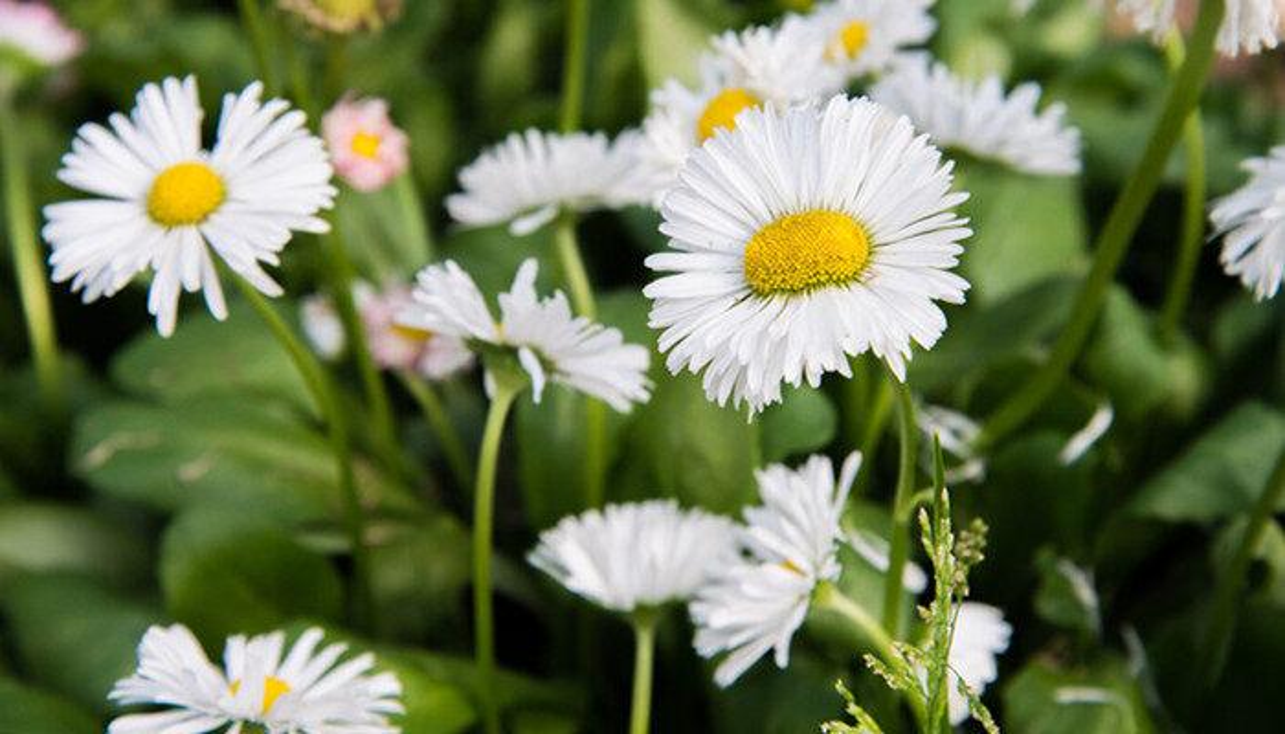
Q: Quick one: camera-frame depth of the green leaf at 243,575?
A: 220 mm.
